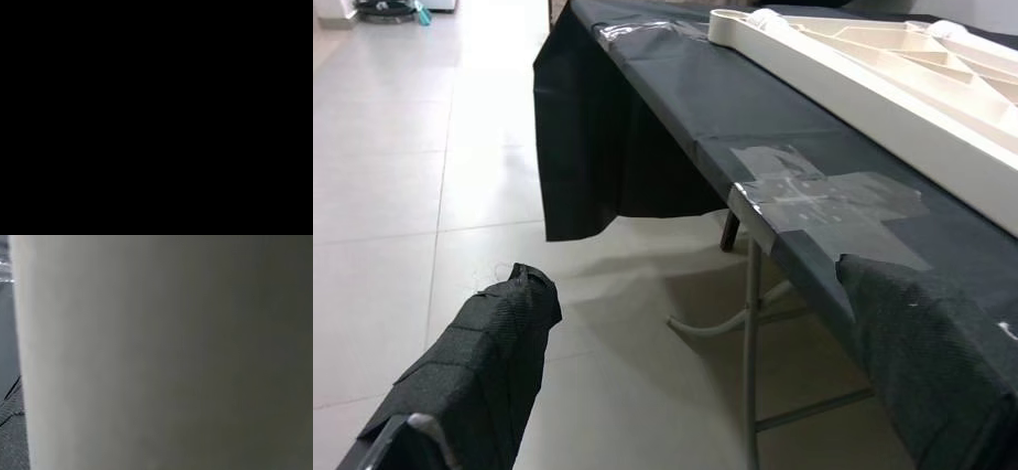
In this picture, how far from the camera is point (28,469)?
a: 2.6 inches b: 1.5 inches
a
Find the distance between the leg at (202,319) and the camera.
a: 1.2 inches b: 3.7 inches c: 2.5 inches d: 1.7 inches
d
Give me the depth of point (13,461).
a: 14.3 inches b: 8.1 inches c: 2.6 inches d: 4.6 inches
c
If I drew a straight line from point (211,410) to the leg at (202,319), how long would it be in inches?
0.5 inches.
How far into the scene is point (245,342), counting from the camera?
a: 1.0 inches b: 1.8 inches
b
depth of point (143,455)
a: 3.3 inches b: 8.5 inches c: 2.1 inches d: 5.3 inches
c
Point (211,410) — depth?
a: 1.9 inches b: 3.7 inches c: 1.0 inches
a
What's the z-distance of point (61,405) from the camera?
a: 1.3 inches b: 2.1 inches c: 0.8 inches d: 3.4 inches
b
